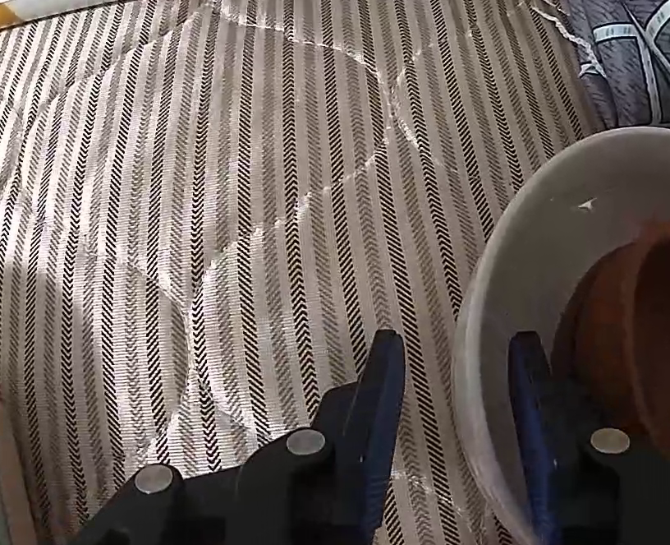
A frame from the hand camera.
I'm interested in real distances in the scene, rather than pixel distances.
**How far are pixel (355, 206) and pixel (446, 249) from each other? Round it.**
3 cm

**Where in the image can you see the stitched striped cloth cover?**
(176, 157)

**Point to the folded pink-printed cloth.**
Not found

